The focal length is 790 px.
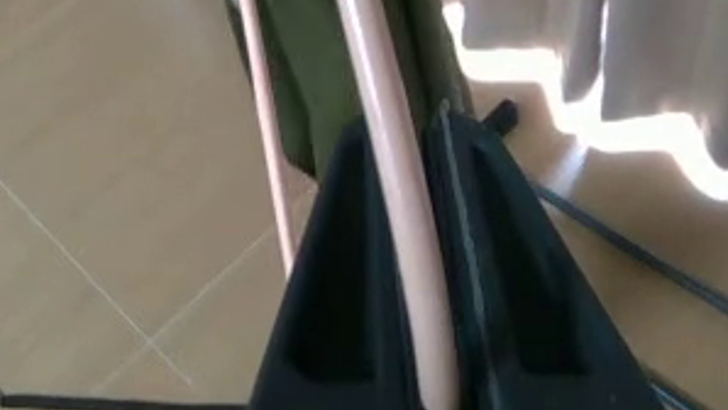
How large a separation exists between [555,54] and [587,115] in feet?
0.36

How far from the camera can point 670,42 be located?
1083mm

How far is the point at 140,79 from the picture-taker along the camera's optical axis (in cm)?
148.6

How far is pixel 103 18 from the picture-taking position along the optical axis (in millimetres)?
1592

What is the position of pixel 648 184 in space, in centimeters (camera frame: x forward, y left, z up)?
(115.7, -41.6, 3.1)

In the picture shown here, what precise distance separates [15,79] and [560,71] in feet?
3.46

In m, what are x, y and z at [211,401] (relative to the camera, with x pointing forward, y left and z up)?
(1.152, 0.218, -0.282)

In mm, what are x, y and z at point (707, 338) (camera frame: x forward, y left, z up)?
(1035, -445, -172)

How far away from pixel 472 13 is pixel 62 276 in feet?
2.64

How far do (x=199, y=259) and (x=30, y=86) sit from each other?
22.81 inches

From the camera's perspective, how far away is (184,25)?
152.6 centimetres

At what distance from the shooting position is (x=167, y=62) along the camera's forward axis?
149.0 centimetres

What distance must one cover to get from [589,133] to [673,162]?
12.9 centimetres

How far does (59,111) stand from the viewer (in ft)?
4.90

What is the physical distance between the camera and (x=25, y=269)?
133.6 centimetres

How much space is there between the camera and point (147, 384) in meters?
1.19

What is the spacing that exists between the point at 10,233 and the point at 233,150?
41.9 centimetres

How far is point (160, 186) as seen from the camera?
1.35 meters
